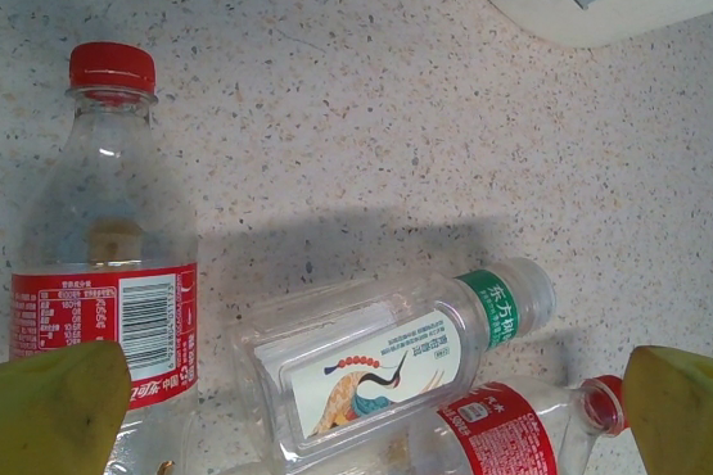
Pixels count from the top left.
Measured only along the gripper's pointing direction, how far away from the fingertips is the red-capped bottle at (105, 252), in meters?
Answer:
0.07 m
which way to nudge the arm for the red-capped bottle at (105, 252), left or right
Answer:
Left
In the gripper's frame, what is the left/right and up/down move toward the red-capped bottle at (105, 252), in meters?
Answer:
0.09 m to the left; 0.02 m down
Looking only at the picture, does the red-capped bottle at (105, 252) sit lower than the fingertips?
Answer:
No
